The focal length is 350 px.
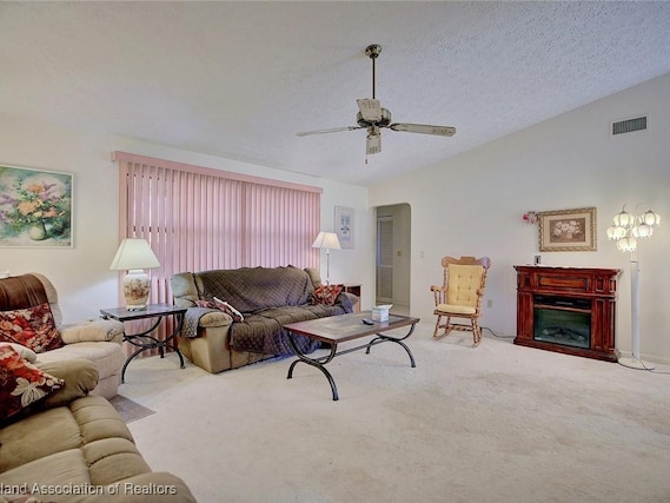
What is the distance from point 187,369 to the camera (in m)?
3.43

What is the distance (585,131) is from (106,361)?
548 centimetres

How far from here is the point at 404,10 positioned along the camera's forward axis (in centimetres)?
246

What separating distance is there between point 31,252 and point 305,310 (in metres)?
2.70

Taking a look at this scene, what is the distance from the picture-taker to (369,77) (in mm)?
3213

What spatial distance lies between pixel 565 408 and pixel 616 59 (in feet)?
10.6

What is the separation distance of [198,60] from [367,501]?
3086 mm

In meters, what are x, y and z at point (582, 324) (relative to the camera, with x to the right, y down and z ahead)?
(2.85, 0.84, 4.01)

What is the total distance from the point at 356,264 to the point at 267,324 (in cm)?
314

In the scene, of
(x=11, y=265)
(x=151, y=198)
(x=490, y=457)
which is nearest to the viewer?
(x=490, y=457)

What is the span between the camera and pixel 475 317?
174 inches

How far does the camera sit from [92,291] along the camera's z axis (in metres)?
3.60

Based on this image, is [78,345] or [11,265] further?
[11,265]

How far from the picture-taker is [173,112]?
3.40m

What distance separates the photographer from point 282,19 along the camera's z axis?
2405 millimetres

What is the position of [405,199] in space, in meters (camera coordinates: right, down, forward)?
(1.24, -0.91, 6.13)

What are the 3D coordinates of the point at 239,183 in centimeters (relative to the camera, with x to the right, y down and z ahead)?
(-127, -91, 470)

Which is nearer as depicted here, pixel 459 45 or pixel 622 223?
pixel 459 45

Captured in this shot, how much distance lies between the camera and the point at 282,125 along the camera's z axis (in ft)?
12.9

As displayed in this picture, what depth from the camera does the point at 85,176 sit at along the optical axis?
3.54m

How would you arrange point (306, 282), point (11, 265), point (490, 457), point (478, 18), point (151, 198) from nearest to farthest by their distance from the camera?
1. point (490, 457)
2. point (478, 18)
3. point (11, 265)
4. point (151, 198)
5. point (306, 282)

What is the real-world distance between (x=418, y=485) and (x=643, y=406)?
2108 mm

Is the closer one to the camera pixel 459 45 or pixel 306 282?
pixel 459 45
